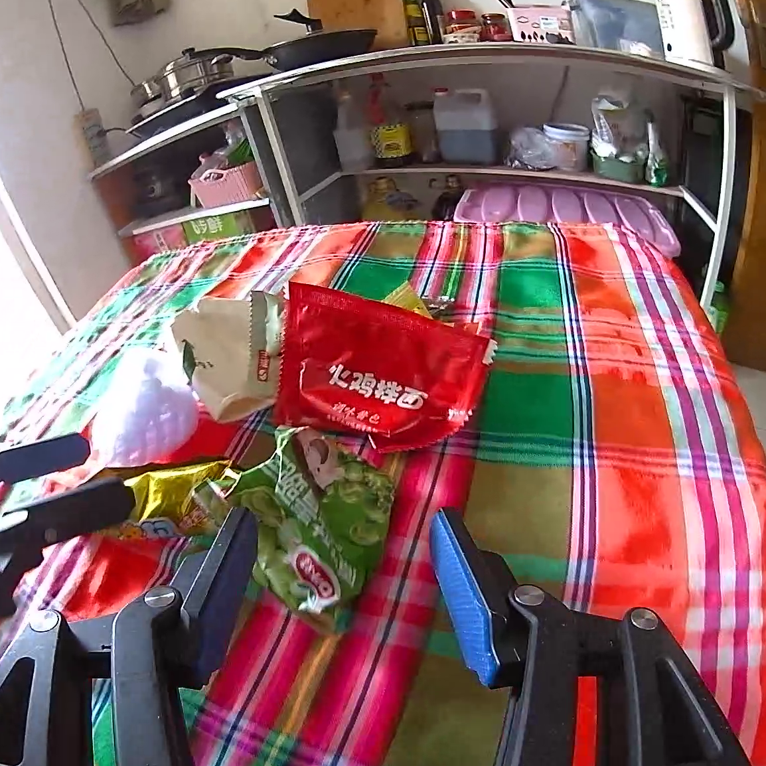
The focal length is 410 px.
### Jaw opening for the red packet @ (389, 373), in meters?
0.05

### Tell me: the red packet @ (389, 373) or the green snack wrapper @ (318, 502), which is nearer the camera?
green snack wrapper

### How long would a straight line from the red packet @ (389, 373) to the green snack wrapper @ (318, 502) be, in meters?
0.07

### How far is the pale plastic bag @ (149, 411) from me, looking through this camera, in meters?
0.17

